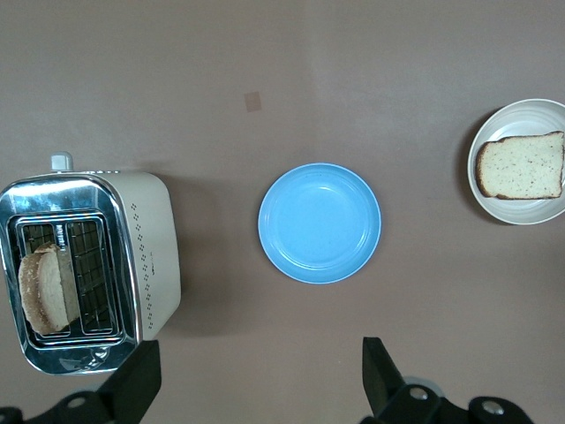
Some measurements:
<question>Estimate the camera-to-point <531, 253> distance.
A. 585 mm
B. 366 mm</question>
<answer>A.</answer>
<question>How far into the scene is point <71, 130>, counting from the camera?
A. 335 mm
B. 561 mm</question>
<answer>B.</answer>
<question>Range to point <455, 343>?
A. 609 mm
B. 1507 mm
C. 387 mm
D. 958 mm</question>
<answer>A.</answer>
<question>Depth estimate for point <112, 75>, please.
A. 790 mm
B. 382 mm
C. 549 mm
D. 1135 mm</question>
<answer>C.</answer>
